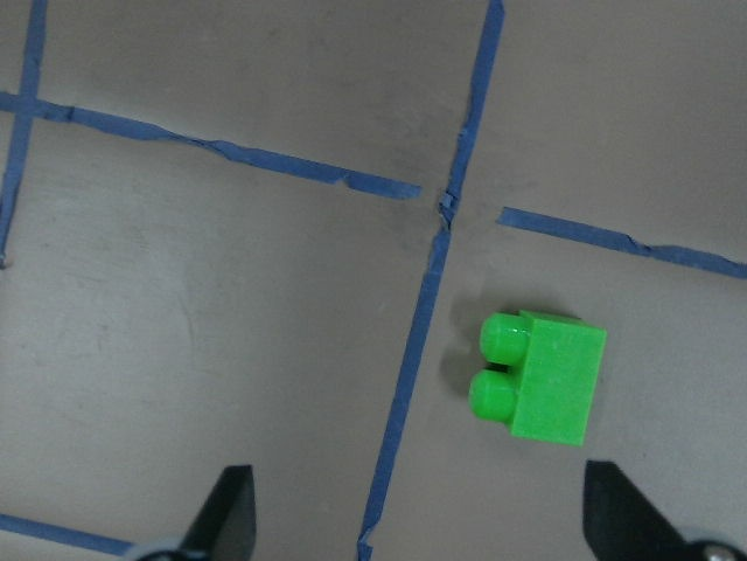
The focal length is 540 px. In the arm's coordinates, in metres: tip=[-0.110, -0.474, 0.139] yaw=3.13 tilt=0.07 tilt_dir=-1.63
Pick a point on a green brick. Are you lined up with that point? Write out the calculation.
Green brick: pixel (551, 353)
Going straight down, the gripper lands at: (397, 370)
Gap right in the picture ≈ 0.078 m
Gap up in the picture ≈ 0.014 m
Picture right, in the arm's axes = (cos(yaw), sin(yaw)) = (cos(3.13), sin(3.13)) = (-1.000, 0.012)
Picture up, in the arm's axes = (-sin(yaw), cos(yaw)) = (-0.012, -1.000)
Move = gap right * picture right + gap up * picture up = 0.078 * (-1.000, 0.012) + 0.014 * (-0.012, -1.000) = (-0.078, -0.013) m
New position = tip + move = (-0.110, -0.474) + (-0.078, -0.013) = (-0.188, -0.487) m
Length of the move = sqrt((-0.078)^2 + (-0.013)^2) = 0.079 m
Lined up (within 0.02 m)? 0.079 >= 0.02, so no
